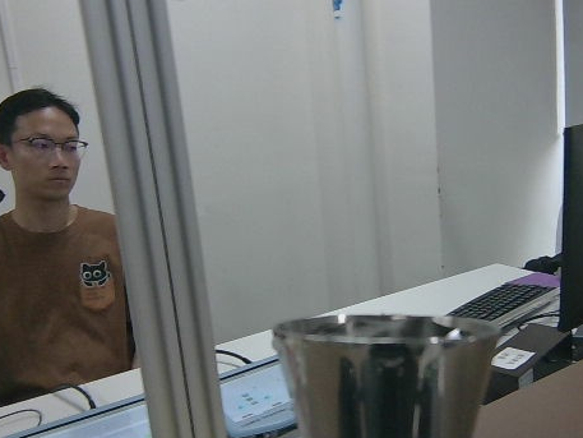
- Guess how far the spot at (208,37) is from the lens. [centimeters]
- It's 256.0 centimeters away.
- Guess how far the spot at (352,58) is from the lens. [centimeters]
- It's 256.9 centimeters away.
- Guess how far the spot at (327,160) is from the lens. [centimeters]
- It's 284.5 centimeters away.
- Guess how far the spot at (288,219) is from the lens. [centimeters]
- It's 285.2 centimeters away.
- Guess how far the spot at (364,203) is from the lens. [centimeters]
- It's 270.0 centimeters away.
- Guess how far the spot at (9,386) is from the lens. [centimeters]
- It's 141.8 centimeters away.
